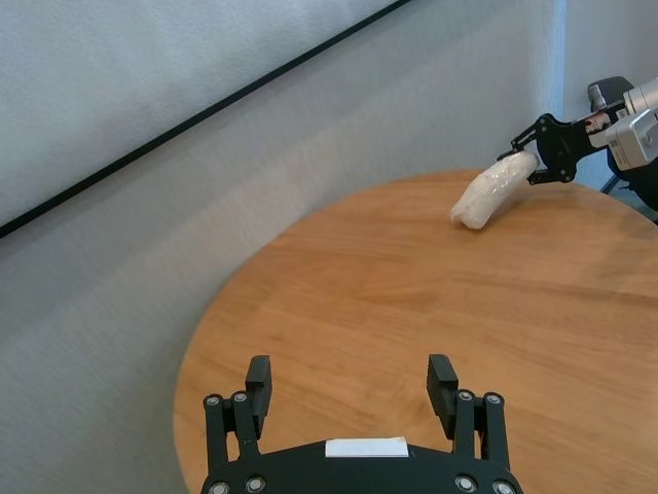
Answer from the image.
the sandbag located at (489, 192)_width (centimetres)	5
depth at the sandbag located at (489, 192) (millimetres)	514
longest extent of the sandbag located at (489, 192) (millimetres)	126
